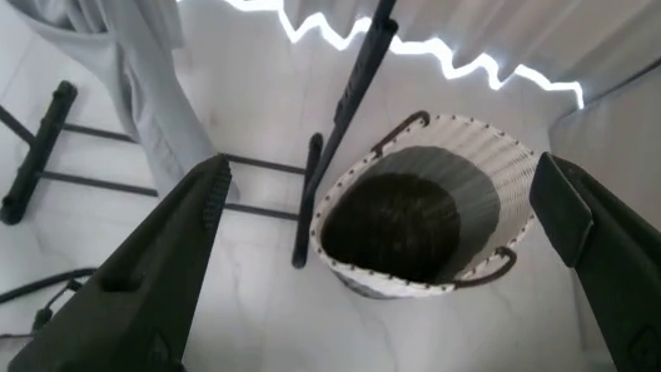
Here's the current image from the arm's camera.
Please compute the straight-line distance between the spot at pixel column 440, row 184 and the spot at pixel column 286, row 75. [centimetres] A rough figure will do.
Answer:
They're about 62 cm apart.
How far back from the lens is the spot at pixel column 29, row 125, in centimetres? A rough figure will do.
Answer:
Somewhere near 112 cm.
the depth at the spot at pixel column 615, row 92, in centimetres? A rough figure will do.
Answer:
Roughly 126 cm from the viewpoint.
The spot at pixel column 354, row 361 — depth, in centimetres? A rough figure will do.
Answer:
I'd estimate 109 cm.
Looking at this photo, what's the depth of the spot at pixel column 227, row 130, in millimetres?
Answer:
It's roughly 1232 mm from the lens.
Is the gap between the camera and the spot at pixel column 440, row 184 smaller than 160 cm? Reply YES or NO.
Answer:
YES
